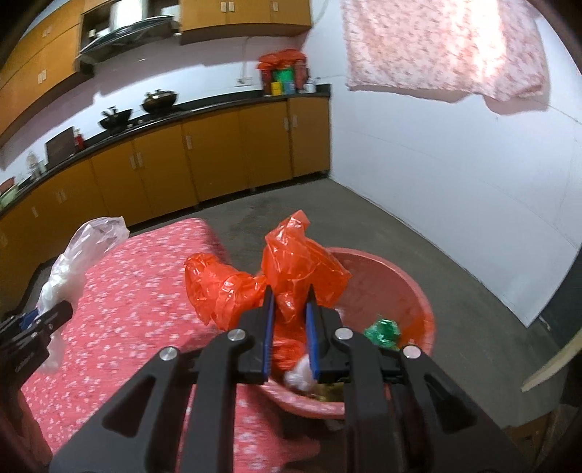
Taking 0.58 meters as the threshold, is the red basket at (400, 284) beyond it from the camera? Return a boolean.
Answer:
False
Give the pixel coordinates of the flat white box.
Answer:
I can't spot any flat white box.
